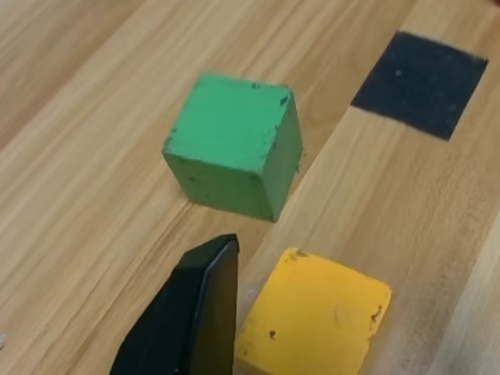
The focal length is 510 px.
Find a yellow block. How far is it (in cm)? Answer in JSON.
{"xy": [314, 317], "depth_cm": 16.0}
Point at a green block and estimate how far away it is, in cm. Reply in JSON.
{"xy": [234, 142], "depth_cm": 18.9}
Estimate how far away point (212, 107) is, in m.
0.196
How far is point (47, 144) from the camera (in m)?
0.242
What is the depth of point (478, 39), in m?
0.254
